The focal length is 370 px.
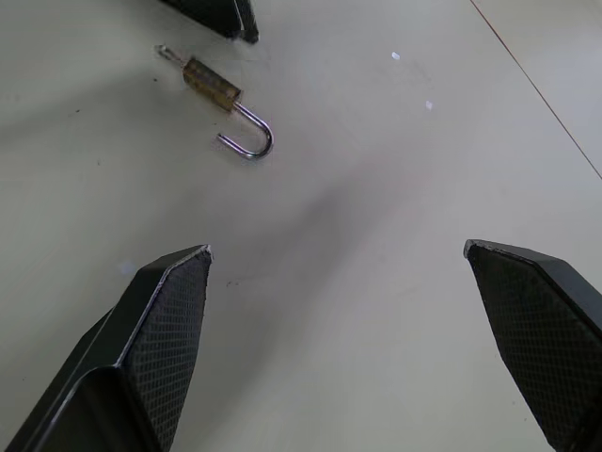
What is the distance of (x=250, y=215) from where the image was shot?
14.4cm

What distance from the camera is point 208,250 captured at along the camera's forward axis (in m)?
0.094

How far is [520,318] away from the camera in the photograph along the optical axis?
7.7 centimetres

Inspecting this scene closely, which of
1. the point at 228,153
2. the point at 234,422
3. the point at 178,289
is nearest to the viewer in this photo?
the point at 178,289

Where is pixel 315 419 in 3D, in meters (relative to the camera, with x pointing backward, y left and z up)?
(-0.128, -0.007, -0.067)

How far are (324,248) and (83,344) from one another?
10.5 centimetres

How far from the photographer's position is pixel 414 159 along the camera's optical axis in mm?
185

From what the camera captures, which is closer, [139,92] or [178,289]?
[178,289]

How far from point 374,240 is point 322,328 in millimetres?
46

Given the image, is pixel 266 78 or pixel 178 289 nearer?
pixel 178 289

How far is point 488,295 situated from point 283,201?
0.278 feet

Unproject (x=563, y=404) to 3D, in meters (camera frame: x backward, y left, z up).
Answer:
(-0.065, -0.048, -0.032)

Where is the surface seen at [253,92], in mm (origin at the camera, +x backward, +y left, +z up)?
(-159, 18, 57)

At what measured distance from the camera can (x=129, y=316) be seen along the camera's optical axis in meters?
0.063

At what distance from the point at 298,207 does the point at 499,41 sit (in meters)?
0.194

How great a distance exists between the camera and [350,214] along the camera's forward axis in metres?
0.162

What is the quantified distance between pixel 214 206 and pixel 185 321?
0.066 metres

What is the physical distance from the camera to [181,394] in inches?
2.88

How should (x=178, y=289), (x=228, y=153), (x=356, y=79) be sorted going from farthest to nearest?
(x=356, y=79) → (x=228, y=153) → (x=178, y=289)

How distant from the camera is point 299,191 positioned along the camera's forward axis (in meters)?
0.156

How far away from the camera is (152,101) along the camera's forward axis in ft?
0.463

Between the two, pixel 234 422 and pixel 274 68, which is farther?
pixel 274 68
